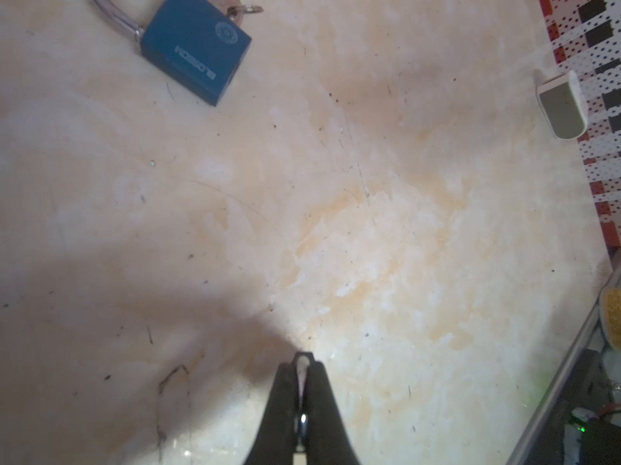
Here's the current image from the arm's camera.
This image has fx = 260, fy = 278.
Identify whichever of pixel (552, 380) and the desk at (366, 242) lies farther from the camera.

pixel (552, 380)

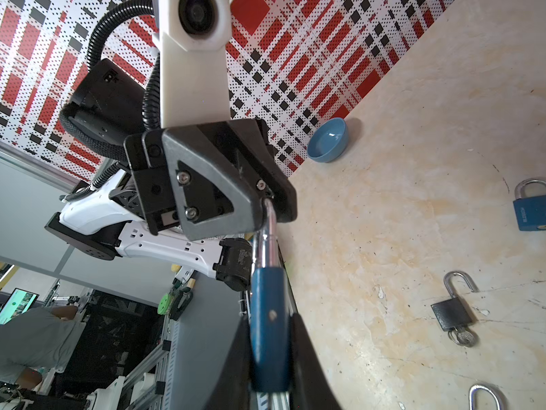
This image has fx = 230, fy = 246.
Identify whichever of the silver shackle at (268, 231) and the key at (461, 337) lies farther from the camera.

key

